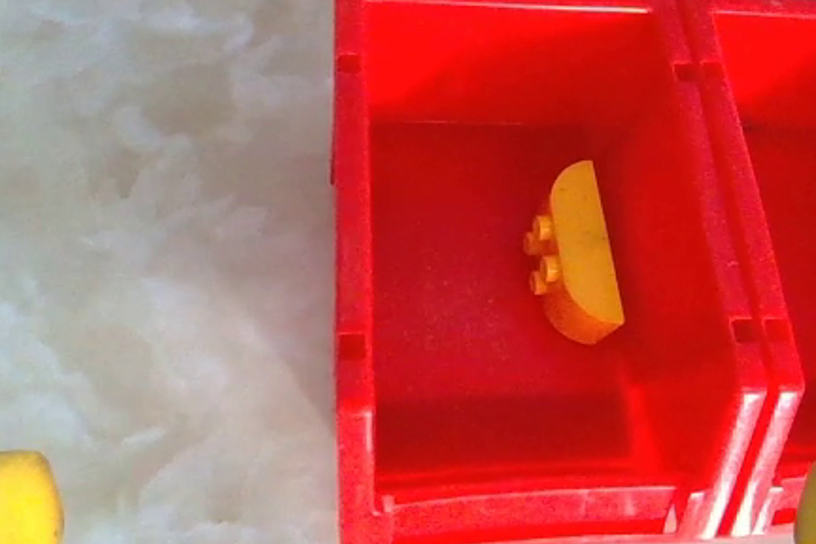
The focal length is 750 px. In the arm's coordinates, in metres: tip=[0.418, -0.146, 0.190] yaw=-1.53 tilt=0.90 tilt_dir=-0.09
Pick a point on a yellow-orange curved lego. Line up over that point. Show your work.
Yellow-orange curved lego: pixel (580, 252)
Where the gripper would land: (348, 535)
Error right in the picture ≈ 0.079 m
Error up in the picture ≈ 0.096 m
Picture right, in the arm's axes = (cos(yaw), sin(yaw)) = (cos(-1.53), sin(-1.53)) = (0.041, -0.999)
Picture up, in the arm's axes = (-sin(yaw), cos(yaw)) = (0.999, 0.041)
Move = error right * picture right + error up * picture up = 0.079 * (0.041, -0.999) + 0.096 * (0.999, 0.041) = (0.099, -0.075) m
Goal = tip + move = (0.418, -0.146) + (0.099, -0.075) = (0.517, -0.221) m
Length of the move = sqrt(0.099^2 + (-0.075)^2) = 0.124 m
Lined up already (within 0.02 m)? 0.124 >= 0.02, so no
